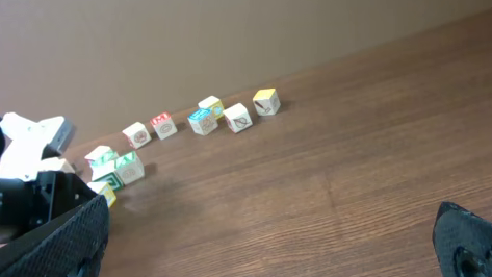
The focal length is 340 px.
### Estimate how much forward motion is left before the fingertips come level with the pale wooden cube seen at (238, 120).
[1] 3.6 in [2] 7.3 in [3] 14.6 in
[3] 14.6 in

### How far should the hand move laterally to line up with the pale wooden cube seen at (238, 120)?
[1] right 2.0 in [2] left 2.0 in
[2] left 2.0 in

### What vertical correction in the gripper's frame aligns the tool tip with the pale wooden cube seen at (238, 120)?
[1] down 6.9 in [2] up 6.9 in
[1] down 6.9 in

